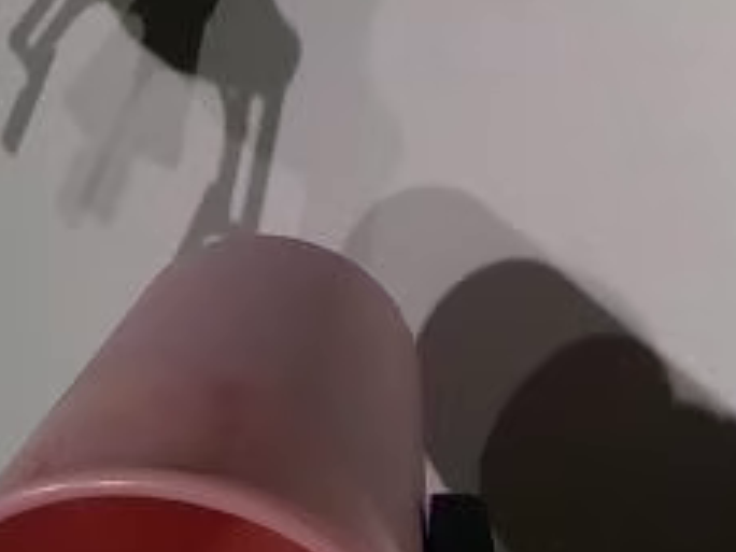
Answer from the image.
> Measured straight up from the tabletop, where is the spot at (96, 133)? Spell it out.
zero inches
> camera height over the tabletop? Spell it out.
nine inches
